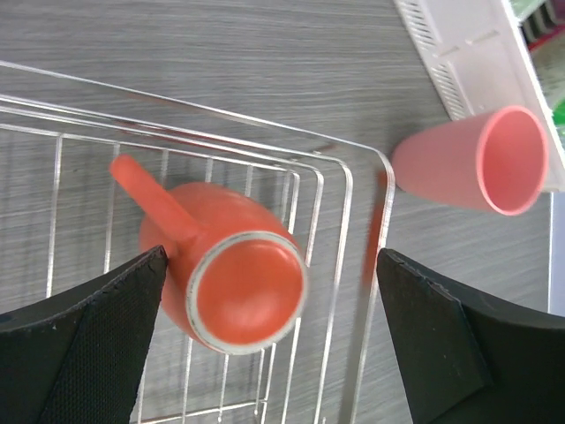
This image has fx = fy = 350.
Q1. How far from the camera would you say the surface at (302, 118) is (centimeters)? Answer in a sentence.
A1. Looking through the camera, the surface at (302, 118) is about 29.3 cm away.

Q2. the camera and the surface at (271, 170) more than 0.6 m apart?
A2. Nope.

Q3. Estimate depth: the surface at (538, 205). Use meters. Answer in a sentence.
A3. Relative to the camera, the surface at (538, 205) sits at a depth of 0.436 m.

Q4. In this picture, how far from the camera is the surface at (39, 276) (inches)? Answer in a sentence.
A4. Seen from the camera, the surface at (39, 276) lies at a depth of 9.0 in.

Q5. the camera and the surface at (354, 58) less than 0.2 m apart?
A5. Nope.

